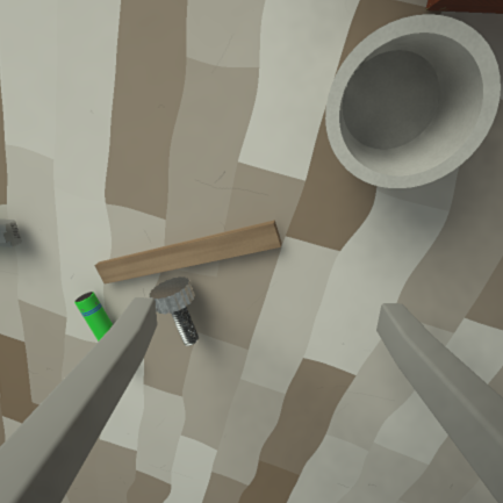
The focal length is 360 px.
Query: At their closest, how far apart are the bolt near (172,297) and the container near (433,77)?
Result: 85 mm
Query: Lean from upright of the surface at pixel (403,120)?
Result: 90°
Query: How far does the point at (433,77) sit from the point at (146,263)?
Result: 131 mm
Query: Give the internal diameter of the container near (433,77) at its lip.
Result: 32 mm
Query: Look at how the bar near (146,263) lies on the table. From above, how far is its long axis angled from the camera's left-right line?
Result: 18°
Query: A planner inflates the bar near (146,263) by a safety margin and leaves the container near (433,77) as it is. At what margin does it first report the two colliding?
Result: 40 mm
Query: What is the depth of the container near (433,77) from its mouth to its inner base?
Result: 31 mm
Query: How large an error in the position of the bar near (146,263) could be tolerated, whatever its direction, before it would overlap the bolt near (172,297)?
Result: 5 mm
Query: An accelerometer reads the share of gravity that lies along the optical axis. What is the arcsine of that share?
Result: 62°
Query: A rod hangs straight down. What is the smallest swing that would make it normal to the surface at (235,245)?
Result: 0°
